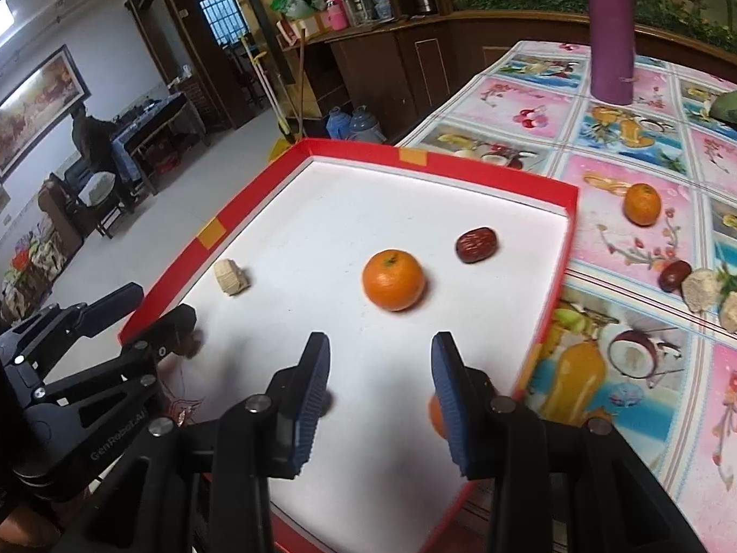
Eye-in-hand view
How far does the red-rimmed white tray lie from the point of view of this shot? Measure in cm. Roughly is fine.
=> Depth: 23 cm.
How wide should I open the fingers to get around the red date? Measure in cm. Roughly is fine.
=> The red date: about 2 cm.
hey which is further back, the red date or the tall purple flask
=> The tall purple flask lies farther out.
